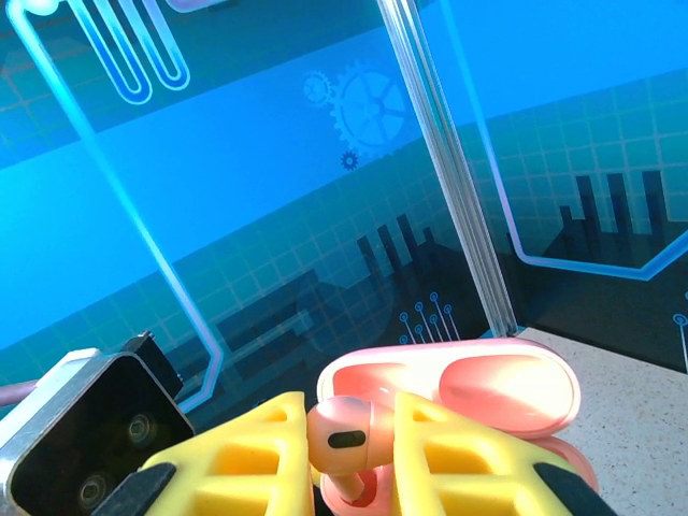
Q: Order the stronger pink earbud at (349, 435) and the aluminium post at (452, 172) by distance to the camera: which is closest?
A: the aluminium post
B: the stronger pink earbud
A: B
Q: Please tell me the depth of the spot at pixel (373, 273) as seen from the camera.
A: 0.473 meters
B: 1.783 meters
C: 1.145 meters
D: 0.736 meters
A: D
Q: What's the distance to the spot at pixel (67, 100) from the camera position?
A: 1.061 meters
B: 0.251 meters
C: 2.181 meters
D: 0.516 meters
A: D
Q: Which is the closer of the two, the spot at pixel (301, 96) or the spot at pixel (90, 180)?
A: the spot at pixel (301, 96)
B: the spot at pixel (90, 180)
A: B
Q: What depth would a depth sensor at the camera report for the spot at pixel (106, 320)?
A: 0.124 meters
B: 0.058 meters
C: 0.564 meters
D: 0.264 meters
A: C
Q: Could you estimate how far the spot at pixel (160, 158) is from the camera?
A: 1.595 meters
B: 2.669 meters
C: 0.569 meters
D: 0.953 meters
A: C
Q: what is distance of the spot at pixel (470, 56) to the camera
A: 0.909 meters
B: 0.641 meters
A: B
